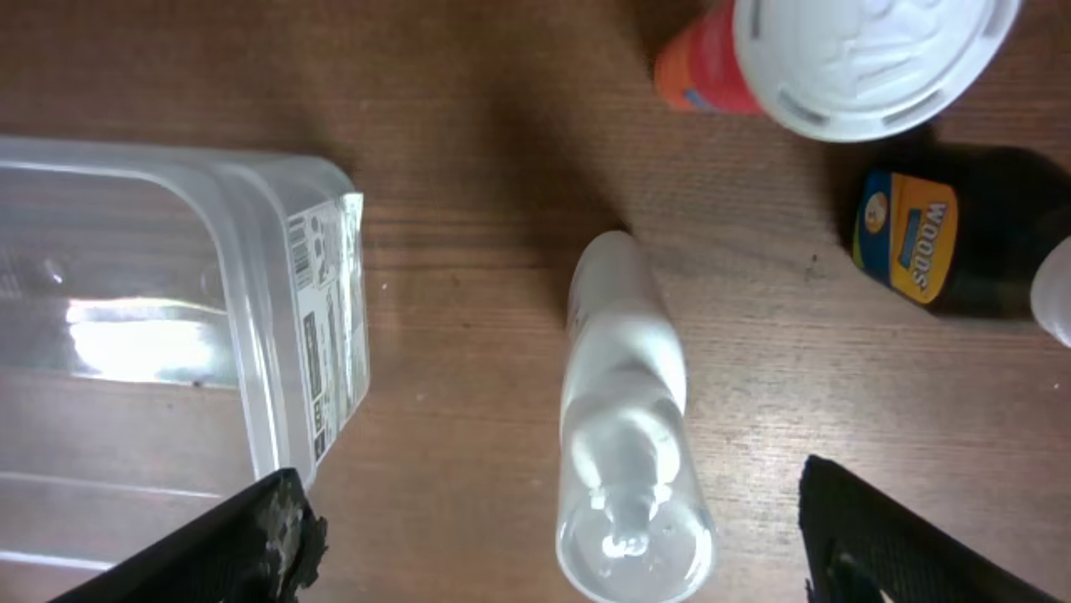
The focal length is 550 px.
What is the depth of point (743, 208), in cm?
21.4
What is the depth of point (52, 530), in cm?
31.4
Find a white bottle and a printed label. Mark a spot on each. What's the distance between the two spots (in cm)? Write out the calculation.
White bottle: at (633, 518), depth ≈ 10.4 cm
Printed label: at (909, 210), depth ≈ 16.8 cm
Difference across the image ≈ 12.1 cm
Depth difference = 16.8 - 10.4 = 6.4 cm
Distance = sqrt(difference across the image^2 + depth difference^2) = sqrt(12.1^2 + 6.4^2) = 13.7 cm
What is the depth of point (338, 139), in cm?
22.1
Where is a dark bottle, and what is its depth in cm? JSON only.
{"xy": [964, 208], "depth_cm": 14.6}
